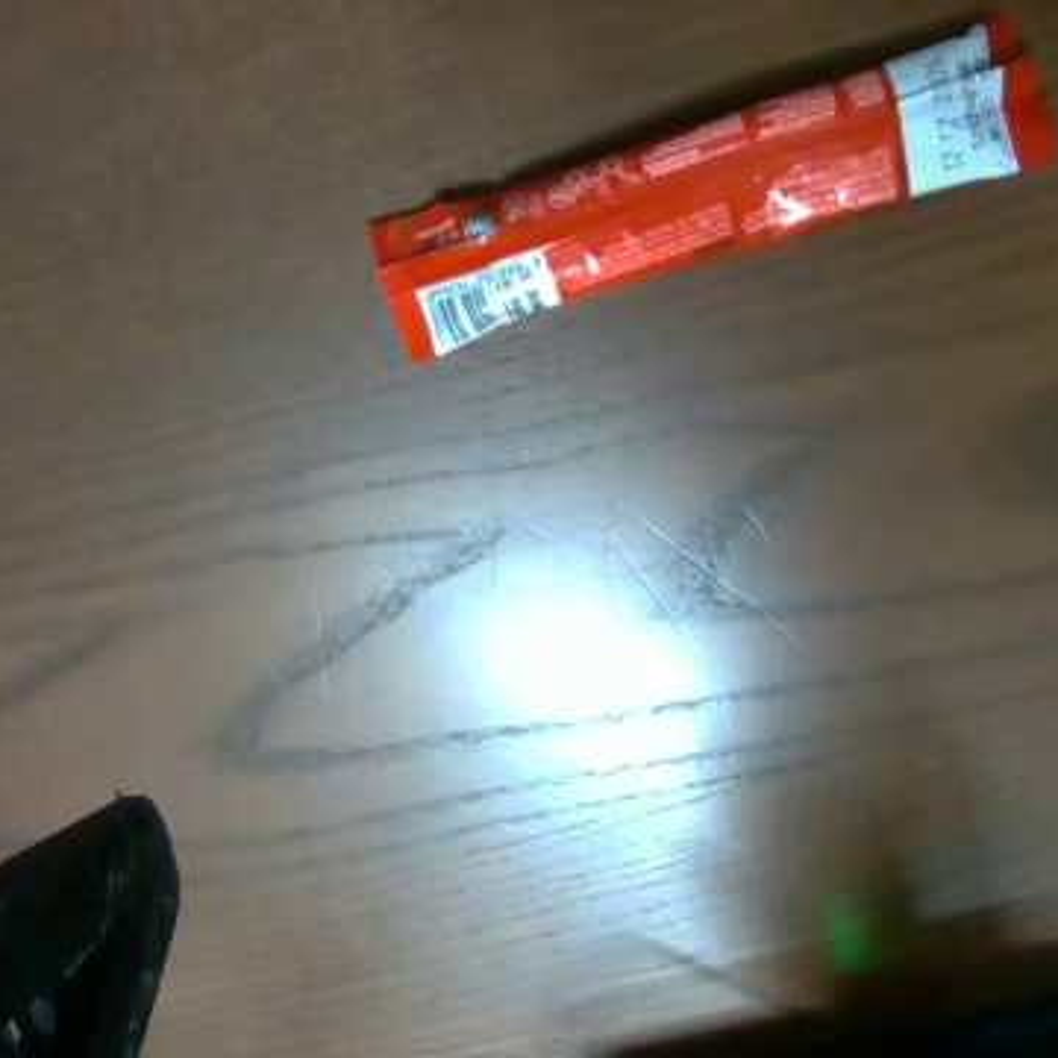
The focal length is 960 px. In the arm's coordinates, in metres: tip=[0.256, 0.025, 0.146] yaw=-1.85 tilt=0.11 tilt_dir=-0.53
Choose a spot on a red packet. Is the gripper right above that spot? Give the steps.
Red packet: at (924, 127)
Where the gripper would land: (624, 467)
Error right in the picture: about 0.067 m
Error up in the picture: about 0.081 m
Picture right, in the arm's axes = (cos(yaw), sin(yaw)) = (cos(-1.85), sin(-1.85)) = (-0.276, -0.961)
Picture up, in the arm's axes = (-sin(yaw), cos(yaw)) = (0.961, -0.276)
Move = error right * picture right + error up * picture up = 0.067 * (-0.276, -0.961) + 0.081 * (0.961, -0.276) = (0.059, -0.087) m
Goal = tip + move = (0.256, 0.025) + (0.059, -0.087) = (0.315, -0.062) m
Length of the move = sqrt(0.059^2 + (-0.087)^2) = 0.105 m
Lined up (within 0.02 m)? 0.105 >= 0.02, so no
